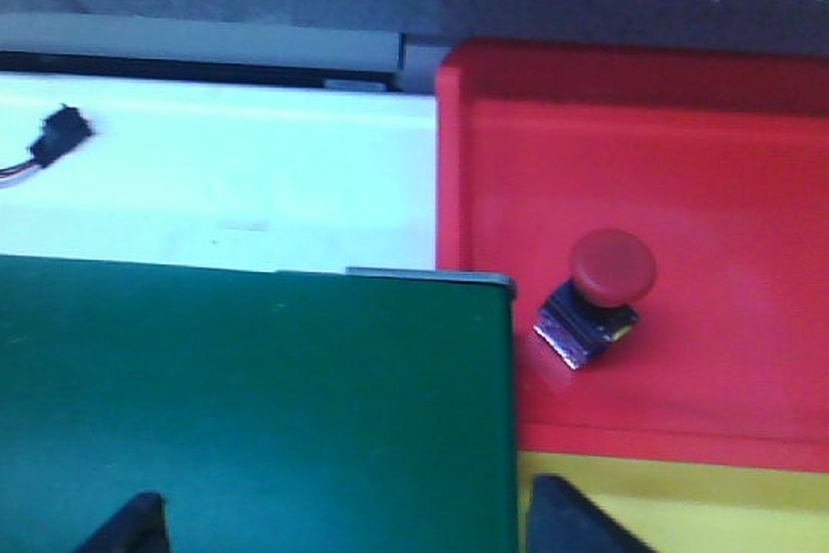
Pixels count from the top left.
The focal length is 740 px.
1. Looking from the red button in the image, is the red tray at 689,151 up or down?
up
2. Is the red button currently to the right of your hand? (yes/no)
yes
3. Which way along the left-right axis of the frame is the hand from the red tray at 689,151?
left
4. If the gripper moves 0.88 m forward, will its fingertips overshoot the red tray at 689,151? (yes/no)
yes
